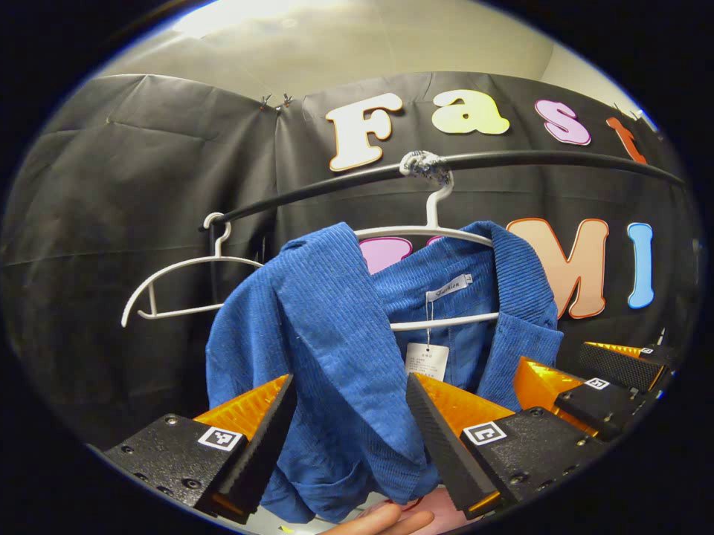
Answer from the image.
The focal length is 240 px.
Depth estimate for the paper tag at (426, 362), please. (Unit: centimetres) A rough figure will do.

20 cm

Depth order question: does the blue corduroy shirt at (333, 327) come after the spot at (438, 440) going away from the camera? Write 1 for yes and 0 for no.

1

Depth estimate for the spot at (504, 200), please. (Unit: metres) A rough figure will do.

0.47 m

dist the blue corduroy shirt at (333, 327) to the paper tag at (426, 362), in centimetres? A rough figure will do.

12 cm

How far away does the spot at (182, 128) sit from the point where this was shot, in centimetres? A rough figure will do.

45 cm

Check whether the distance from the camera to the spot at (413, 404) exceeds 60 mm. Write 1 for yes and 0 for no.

1

